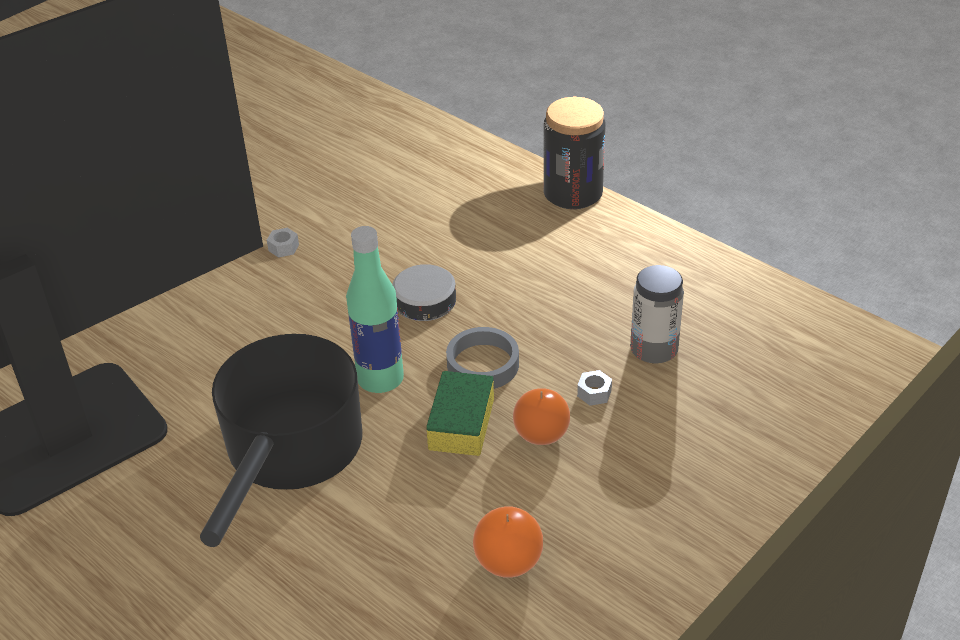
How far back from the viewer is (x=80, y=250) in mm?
1462

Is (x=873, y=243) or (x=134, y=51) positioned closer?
(x=134, y=51)

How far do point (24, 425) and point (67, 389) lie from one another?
12.1cm

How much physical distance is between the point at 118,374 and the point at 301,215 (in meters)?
0.394

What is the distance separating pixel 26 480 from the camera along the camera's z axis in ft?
5.025

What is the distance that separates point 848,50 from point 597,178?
1.755m

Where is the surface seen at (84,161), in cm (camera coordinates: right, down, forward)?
(-42.8, -17.2, 140.4)

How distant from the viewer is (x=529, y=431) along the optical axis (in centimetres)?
152.7

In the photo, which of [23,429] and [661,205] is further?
[661,205]

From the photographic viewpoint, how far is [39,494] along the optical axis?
151.5 cm

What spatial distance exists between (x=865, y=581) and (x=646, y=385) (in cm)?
37.7

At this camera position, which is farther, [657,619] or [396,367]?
[396,367]

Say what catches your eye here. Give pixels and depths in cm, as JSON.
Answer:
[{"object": "bottle", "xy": [373, 317], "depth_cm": 155.2}, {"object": "sponge", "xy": [460, 413], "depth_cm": 154.8}]

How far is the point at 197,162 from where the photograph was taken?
1499mm

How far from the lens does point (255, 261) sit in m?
1.841

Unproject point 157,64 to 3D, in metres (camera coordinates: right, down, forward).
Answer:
(-0.347, -0.275, 1.398)

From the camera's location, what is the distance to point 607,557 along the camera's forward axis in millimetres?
1434

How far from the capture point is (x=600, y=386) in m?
1.628
